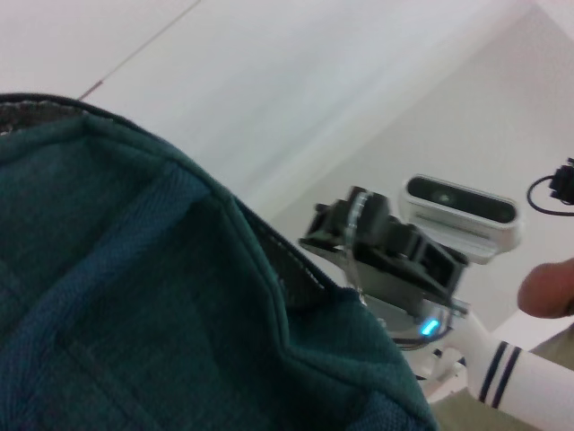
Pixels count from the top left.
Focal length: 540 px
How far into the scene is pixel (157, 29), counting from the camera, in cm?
54.8 cm.
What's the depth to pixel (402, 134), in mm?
1615 mm.
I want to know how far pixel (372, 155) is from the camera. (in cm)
161.6 cm.
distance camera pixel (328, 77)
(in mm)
954 mm.
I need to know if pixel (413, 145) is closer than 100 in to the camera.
Yes.
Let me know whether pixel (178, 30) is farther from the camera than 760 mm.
No.
